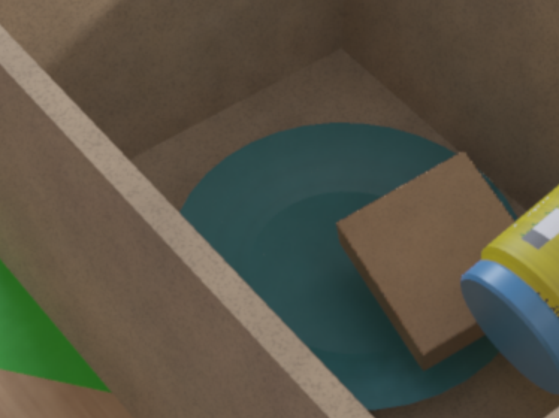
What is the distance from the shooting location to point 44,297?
2.357 ft

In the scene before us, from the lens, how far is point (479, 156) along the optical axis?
31.57 inches

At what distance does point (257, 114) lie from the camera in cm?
83.9

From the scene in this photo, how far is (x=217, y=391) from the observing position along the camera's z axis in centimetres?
53.5

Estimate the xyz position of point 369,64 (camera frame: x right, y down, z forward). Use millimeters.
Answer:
(64, -102, 861)

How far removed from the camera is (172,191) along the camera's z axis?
0.794 metres

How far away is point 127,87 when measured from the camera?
30.14 inches

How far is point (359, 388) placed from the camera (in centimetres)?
68.1

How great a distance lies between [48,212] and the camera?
0.615 metres

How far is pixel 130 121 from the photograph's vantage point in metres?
0.788
